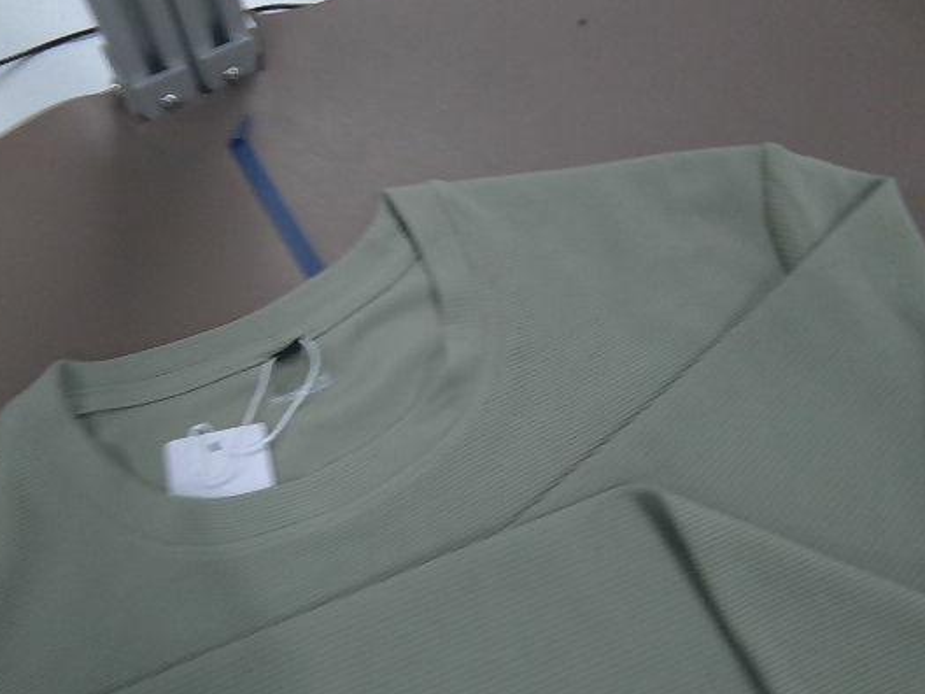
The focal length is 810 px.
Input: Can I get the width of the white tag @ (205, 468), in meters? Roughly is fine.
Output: 0.03 m
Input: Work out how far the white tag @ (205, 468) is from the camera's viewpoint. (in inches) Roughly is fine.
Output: 13 in
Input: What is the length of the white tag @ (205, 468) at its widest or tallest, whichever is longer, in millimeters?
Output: 42 mm
